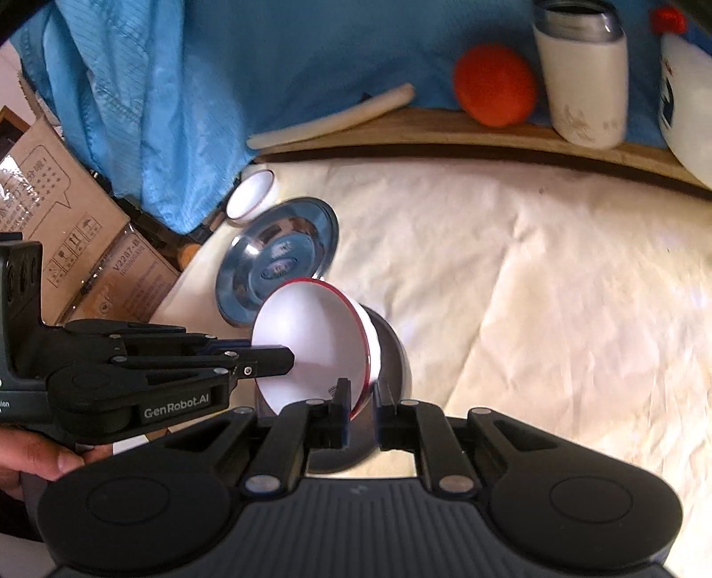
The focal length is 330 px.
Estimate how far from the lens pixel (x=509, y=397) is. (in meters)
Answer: approx. 0.202 m
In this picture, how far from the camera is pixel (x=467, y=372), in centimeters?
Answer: approx. 22.4 cm
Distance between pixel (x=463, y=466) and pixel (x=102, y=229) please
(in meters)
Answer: approx. 0.420 m
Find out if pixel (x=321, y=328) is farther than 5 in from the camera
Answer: yes
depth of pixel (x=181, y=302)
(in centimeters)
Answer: approx. 39.5 cm
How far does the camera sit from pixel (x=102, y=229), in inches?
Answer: approx. 11.5 in
